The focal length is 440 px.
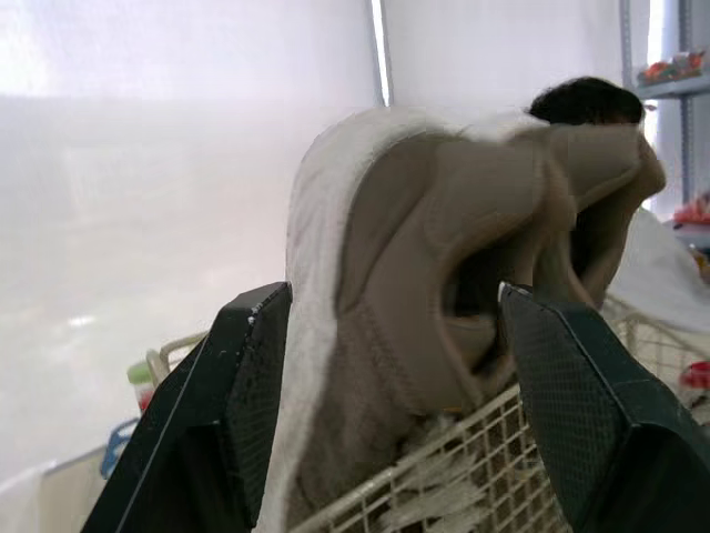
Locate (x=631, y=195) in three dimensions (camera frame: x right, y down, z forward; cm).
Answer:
(12.6, -3.1, 19.7)

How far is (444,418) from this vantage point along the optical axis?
0.534ft

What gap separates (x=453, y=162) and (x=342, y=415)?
10.3 cm

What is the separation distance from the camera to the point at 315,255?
0.616ft

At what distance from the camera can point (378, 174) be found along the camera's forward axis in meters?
0.166

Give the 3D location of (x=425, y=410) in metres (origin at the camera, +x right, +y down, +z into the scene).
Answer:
(0.025, 0.052, 0.156)

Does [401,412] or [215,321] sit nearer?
[215,321]

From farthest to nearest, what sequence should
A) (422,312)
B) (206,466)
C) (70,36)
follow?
(70,36) → (422,312) → (206,466)

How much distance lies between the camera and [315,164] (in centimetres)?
20.4

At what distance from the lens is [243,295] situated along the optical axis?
0.282 ft

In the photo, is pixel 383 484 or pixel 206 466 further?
pixel 383 484

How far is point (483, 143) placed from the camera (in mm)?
153

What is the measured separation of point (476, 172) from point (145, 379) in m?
0.425

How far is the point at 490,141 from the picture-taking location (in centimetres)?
16.1

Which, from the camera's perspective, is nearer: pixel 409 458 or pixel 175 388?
pixel 175 388

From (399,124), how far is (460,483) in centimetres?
15.0

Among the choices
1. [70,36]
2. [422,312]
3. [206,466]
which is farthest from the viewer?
[70,36]

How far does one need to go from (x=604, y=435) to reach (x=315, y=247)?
141 mm

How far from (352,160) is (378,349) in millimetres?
77

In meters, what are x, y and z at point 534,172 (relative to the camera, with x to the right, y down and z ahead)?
(0.056, -0.029, 0.138)

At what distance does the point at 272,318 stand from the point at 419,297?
0.233 ft

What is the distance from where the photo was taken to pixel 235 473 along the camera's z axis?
0.064 metres

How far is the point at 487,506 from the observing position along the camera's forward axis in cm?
20.3
